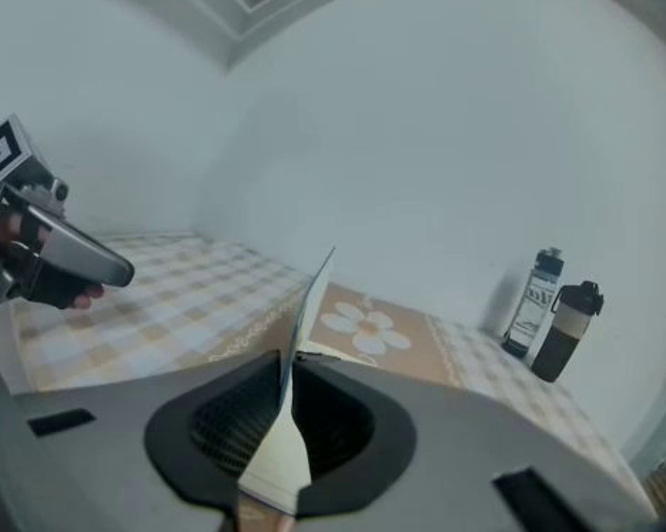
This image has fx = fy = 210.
**which one is more distant pixel x=439, y=97 or pixel x=208, y=196**
pixel x=208, y=196

**The brown flower-print strip at x=377, y=327 is how far from the camera (centimetres)?**
around 43.7 cm

**Pixel x=211, y=223 or pixel x=447, y=297: which one is nearer the camera?**
pixel x=447, y=297

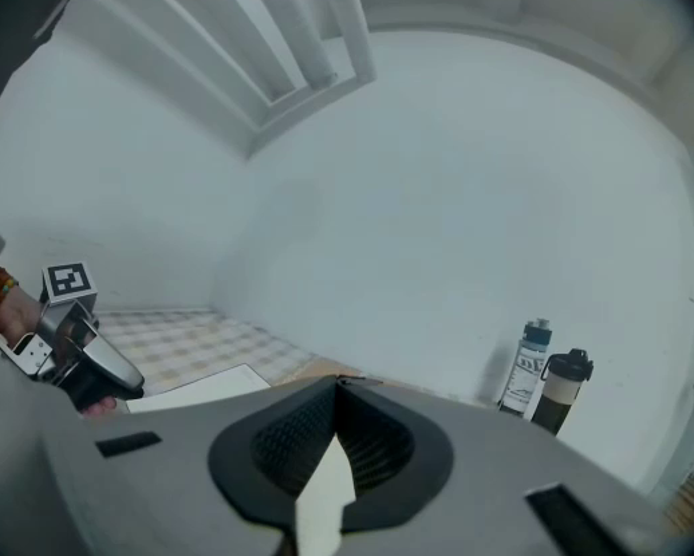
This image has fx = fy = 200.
**The white wall at x=469, y=192 is how far from the camera (centimetres)?**
around 53.8 cm

**Pixel x=381, y=198 or pixel x=454, y=359: which one is nearer the camera?**
pixel x=454, y=359

